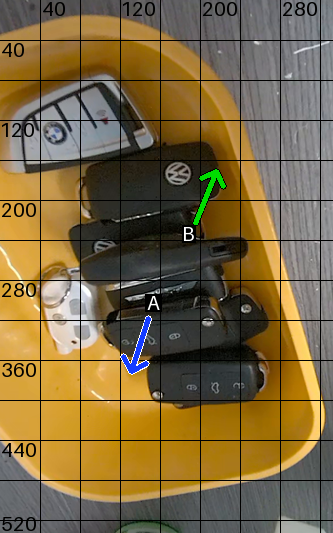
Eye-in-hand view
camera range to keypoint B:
188 mm
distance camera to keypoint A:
284 mm
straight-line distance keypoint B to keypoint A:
162 mm
